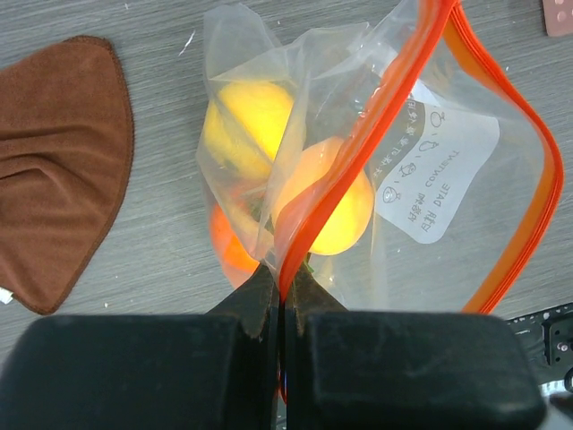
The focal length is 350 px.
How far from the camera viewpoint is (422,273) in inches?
15.60

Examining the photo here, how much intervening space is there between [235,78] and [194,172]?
0.095 metres

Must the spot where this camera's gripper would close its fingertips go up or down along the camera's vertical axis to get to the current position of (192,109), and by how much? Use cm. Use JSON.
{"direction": "up", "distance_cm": 11.5}

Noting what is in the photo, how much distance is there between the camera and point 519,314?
42.8cm

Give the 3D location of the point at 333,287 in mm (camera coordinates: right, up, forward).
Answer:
(52, -78, 388)

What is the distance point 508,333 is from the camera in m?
0.034

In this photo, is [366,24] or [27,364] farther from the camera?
[366,24]

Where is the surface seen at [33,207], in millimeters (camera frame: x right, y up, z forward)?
(-236, 9, 324)

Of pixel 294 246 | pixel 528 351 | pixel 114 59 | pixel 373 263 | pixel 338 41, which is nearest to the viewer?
pixel 294 246

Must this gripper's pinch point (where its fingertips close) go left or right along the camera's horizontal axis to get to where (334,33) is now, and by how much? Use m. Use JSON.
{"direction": "right", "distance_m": 0.046}

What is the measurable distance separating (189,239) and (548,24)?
40.7cm

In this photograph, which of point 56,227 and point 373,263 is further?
point 373,263

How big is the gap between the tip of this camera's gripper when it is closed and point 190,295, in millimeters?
251

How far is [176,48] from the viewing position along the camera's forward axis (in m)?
0.308

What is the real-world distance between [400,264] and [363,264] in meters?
0.043

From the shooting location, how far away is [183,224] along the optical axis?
0.349 m

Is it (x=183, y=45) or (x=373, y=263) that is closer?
(x=183, y=45)

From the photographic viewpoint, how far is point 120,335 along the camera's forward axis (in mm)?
33

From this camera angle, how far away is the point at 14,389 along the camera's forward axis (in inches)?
1.20

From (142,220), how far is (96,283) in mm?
83

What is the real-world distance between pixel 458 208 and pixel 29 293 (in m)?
0.455

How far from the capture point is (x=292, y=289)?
99mm

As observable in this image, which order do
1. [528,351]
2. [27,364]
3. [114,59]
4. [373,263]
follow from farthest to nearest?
[528,351] → [373,263] → [114,59] → [27,364]

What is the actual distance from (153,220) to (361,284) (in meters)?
0.230

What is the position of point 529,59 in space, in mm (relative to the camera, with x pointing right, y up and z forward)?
(243, 157, 347)

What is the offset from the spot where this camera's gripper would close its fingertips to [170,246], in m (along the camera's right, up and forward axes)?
(-0.115, -0.014, 0.204)

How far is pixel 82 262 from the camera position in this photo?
13.58 inches
